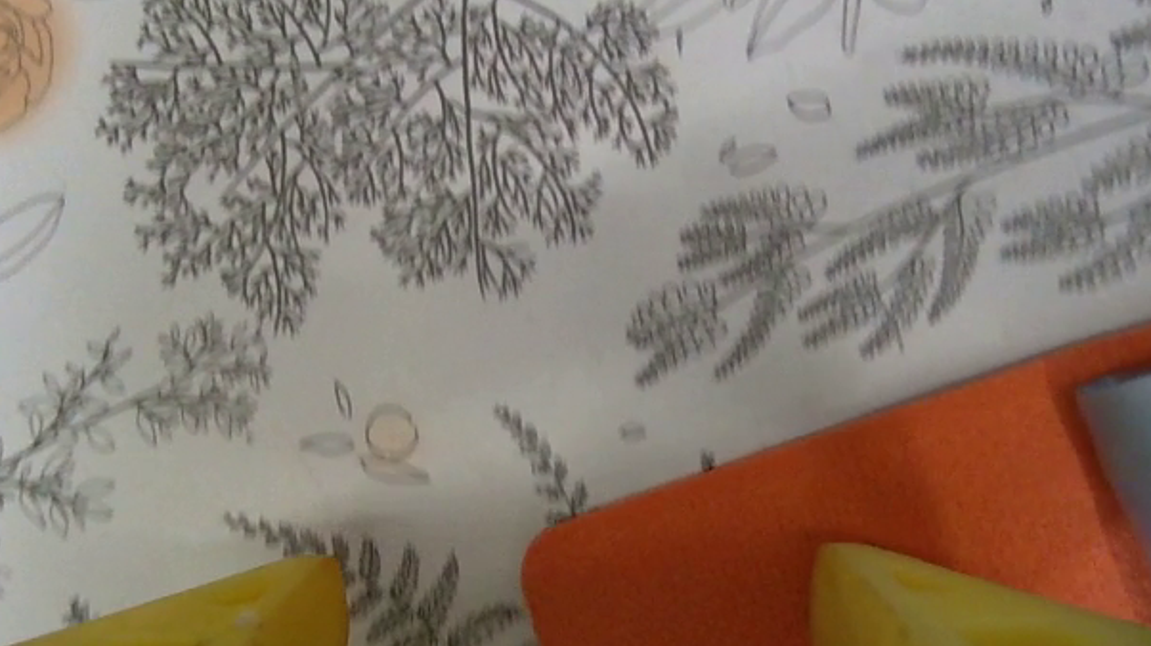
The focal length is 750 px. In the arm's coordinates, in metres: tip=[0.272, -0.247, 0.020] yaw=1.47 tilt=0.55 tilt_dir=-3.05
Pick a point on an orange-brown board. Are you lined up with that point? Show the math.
Orange-brown board: at (668, 595)
Going straight down, the gripper lands at: (580, 578)
Offset right in the picture ≈ 0.011 m
Offset up in the picture ≈ -0.002 m
Picture right, in the arm's axes = (cos(yaw), sin(yaw)) = (cos(1.47), sin(1.47)) = (0.101, 0.995)
Picture up, in the arm's axes = (-sin(yaw), cos(yaw)) = (-0.995, 0.101)
Move = offset right × picture right + offset up × picture up = 0.011 × (0.101, 0.995) + (-0.002) × (-0.995, 0.101) = (0.003, 0.011) m
Goal = tip + move = (0.272, -0.247) + (0.003, 0.011) = (0.275, -0.236) m
Length of the move = √(0.003² + 0.011²) = 0.011 m
Lined up (within 0.02 m)? 0.011 < 0.02, so yes
